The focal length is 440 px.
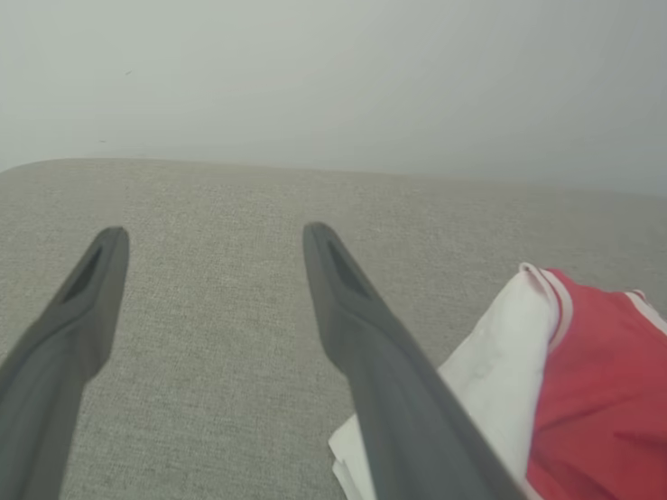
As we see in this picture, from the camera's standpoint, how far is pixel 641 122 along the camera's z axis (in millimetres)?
607

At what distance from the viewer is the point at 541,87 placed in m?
0.581

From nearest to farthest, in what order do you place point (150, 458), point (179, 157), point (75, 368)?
point (75, 368)
point (150, 458)
point (179, 157)

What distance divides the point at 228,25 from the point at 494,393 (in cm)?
51.6

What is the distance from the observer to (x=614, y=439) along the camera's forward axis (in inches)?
7.73

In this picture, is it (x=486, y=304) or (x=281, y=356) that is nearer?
(x=281, y=356)

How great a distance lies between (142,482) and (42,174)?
0.362 meters

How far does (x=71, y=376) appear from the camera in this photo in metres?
0.068

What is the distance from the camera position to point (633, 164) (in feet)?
2.101

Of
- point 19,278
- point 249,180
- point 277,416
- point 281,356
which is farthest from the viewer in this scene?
point 249,180

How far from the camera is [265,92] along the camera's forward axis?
58.1 centimetres

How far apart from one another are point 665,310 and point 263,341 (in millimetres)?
247

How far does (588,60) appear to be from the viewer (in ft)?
1.845

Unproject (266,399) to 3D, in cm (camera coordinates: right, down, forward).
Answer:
(-3.4, 7.5, 22.7)

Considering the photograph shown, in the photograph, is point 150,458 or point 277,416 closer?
point 150,458

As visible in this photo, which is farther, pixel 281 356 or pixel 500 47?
pixel 500 47

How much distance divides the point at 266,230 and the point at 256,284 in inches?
2.58

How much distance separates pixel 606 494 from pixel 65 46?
698 millimetres

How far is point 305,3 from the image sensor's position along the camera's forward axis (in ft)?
1.694

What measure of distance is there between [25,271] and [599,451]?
0.332 m

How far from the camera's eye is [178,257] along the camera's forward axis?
303 millimetres

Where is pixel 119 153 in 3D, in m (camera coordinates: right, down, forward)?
(-0.334, -0.150, 0.636)

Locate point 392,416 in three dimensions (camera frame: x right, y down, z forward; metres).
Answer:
(0.008, 0.024, 0.069)
